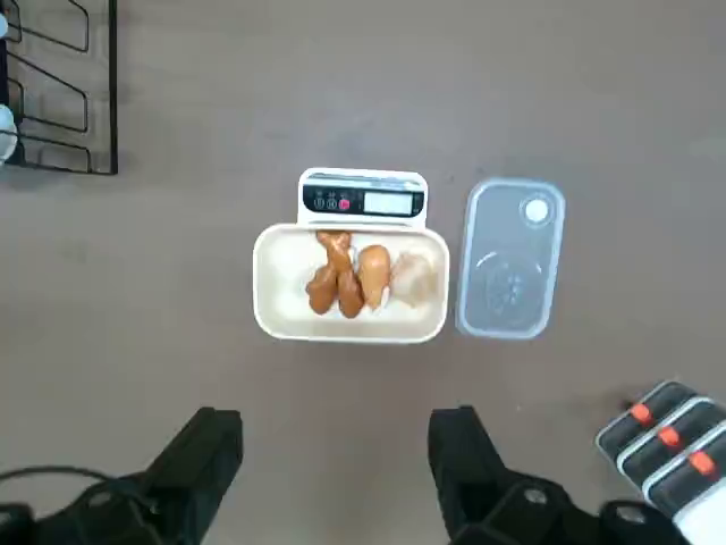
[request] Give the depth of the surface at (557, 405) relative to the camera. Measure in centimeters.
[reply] 56.4 centimeters.
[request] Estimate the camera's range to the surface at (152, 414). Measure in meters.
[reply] 0.576 meters.
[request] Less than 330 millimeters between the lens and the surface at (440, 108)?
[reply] Nope.
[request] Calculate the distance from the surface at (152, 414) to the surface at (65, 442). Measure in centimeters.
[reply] 12.9 centimeters.
